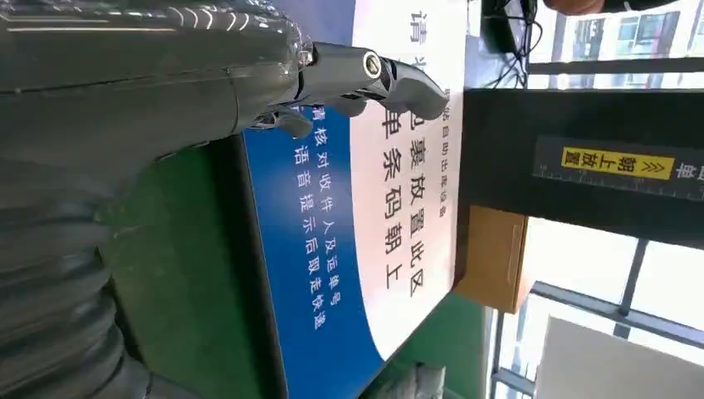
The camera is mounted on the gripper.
Q1. Guess how far point (574,173) is from the lens. Give it in centimetres.
A1. 32.9

Q2. Give me the range from the camera to point (604,120). Give it in centimetres.
A2. 30.3

Q3. distance point (339,280) and point (519,275)
Give it in centimetres.
A3. 26.9

Q4. whether point (519,275) is farther from the viewer than point (339,201)
A4. Yes

Q5. Quick one: point (276,147) nearer the lens than point (339,280)?
A5. Yes

Q6. Can you tell how far point (129,308) is from the camera, in centimetres?
A6. 18.2

